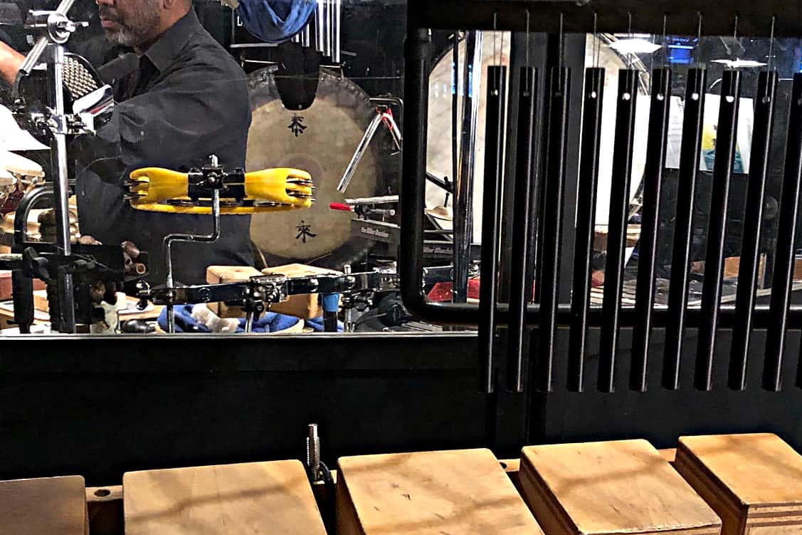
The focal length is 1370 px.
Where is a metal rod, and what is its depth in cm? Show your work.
Location: (490, 219)
Edge pixels: (484, 392), (493, 68)
Apparent size = √((493 - 484)² + (392 - 68)²) = 324 px
Real size ≈ 20.7 cm
Depth = focal length × real size / apparent size = 1370 × 20.7 / 324 = 87.5 cm
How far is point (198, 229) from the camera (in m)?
1.194
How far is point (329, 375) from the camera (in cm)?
122.8
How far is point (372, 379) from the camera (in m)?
1.237
